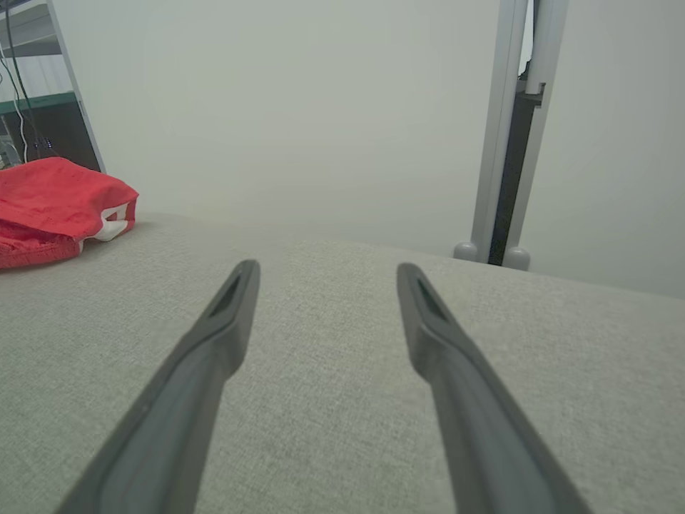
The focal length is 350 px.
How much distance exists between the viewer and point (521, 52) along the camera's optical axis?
490 mm

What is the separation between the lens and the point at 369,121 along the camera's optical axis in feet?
1.992

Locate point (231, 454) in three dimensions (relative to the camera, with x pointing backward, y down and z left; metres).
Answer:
(-0.168, 0.096, 0.054)

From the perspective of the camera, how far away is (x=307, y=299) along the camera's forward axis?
0.282 m

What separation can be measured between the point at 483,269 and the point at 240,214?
0.643m

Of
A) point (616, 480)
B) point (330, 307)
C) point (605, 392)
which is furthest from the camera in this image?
point (330, 307)

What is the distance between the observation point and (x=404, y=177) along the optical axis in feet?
2.055

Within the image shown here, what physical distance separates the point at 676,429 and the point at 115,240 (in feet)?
1.701

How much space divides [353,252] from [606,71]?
0.420 metres

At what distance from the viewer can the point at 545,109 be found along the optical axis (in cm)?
50.4

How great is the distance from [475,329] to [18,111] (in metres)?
2.025

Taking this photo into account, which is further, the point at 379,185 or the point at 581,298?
the point at 379,185

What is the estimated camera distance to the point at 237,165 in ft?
2.542

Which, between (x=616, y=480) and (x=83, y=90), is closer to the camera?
(x=616, y=480)

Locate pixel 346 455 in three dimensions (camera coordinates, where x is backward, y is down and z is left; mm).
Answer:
(-165, 94, -2)

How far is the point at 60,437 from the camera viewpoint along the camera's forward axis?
18.0cm

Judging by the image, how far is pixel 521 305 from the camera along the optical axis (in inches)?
10.61
